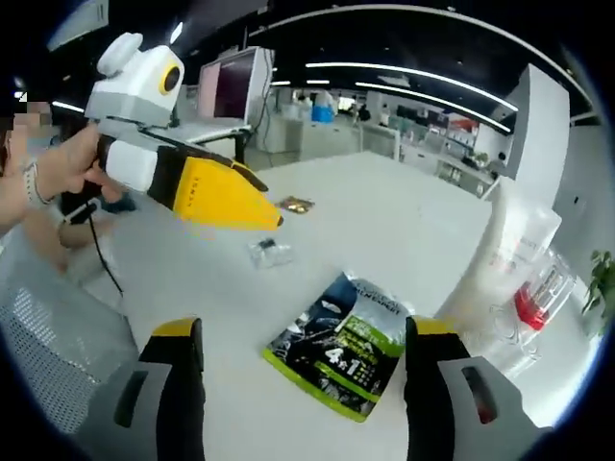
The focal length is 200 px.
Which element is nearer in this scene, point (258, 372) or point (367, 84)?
point (258, 372)

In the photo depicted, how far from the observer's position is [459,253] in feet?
1.072

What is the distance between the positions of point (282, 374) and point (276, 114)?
12.447 ft

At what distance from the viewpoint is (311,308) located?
21.6cm

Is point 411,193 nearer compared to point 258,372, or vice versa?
point 258,372

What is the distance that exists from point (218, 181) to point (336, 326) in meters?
0.187

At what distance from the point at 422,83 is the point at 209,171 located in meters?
5.339

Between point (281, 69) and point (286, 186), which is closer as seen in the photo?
point (286, 186)

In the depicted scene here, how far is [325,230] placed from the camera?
351mm

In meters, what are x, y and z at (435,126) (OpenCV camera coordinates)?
(3.028, -2.423, 3.505)

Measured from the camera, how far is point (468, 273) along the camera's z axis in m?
0.106

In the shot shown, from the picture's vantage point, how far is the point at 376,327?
0.195 metres

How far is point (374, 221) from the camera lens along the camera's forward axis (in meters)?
0.394

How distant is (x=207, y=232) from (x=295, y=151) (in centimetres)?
328.2

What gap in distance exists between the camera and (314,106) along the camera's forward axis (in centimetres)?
264.7

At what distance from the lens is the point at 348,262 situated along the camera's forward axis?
288 mm

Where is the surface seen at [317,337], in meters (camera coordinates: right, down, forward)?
(0.014, 0.106, 0.185)

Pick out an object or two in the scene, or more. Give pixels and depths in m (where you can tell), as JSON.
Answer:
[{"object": "tube", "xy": [500, 264]}, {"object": "gold wrapper", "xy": [294, 204], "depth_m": 0.420}, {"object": "sachet", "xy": [344, 355], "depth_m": 0.168}, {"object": "small clear wrapper", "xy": [269, 253]}]
